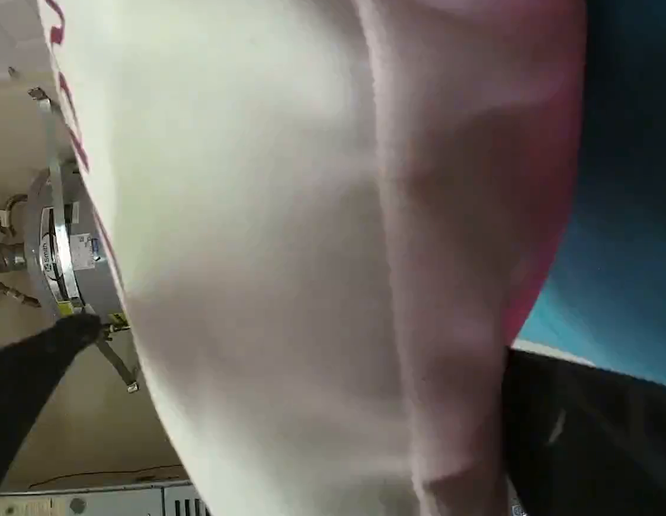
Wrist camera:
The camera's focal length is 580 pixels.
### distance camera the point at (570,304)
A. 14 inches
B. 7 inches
B

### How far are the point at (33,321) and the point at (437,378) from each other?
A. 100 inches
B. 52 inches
A

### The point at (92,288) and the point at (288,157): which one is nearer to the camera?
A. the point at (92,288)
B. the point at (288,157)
B

